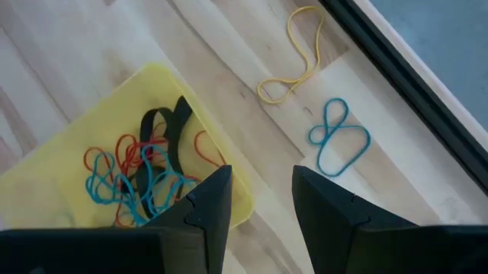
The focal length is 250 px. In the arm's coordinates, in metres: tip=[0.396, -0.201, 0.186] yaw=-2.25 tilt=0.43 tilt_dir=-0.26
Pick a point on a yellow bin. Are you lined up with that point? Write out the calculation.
Yellow bin: pixel (46, 201)
Spot straight below the gripper: (280, 156)
Offset right in the image ~ -0.323 m
Offset up in the image ~ -0.066 m
Image right, in the arm's axes = (cos(yaw), sin(yaw)) = (cos(-2.25), sin(-2.25)) = (-0.628, -0.778)
Image up, in the arm's axes = (-sin(yaw), cos(yaw)) = (0.778, -0.628)
Move = offset right * image right + offset up * image up = -0.323 * (-0.628, -0.778) + (-0.066) * (0.778, -0.628) = (0.151, 0.293) m
New position = tip + move = (0.396, -0.201) + (0.151, 0.293) = (0.547, 0.092) m
Length of the move = sqrt(0.151**2 + 0.293**2) = 0.330 m
Lined up (within 0.02 m)? 0.330 >= 0.02, so no
